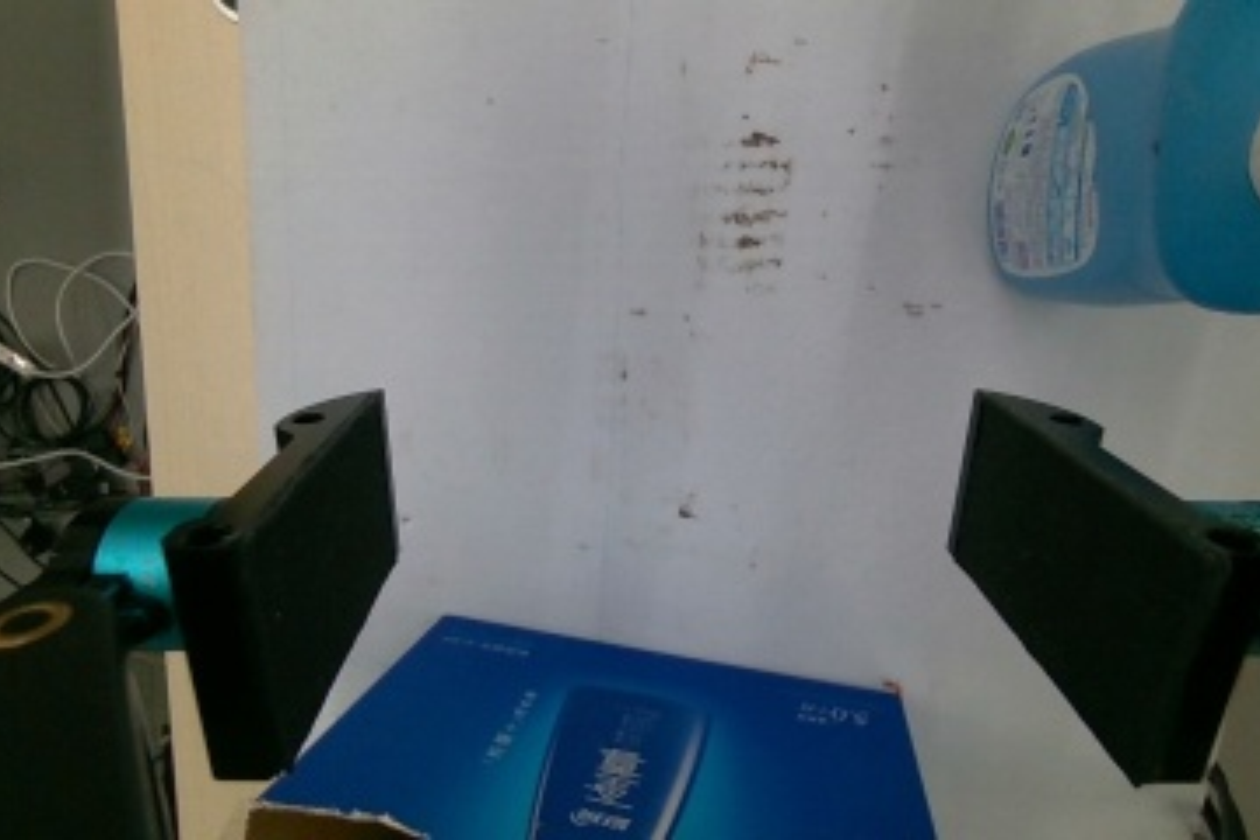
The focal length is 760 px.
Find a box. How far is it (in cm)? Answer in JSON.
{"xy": [530, 736], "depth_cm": 32.4}
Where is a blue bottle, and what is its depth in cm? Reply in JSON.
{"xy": [1174, 166], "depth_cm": 17.3}
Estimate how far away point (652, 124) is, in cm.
35.1
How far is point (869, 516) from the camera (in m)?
0.365
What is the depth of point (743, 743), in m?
0.331
